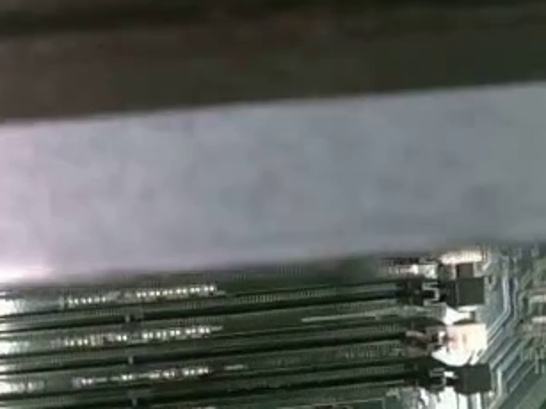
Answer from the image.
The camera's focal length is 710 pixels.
Roughly how far is the surface at (160, 288) from the surface at (216, 335) in the actual scene?
Answer: About 1.8 cm
From the surface at (155, 320), how far is the surface at (128, 313)?
Answer: About 0.7 cm
Determine whether the surface at (216, 335) is located at a distance greater than 9 cm from the camera. (yes/no)
Answer: Yes
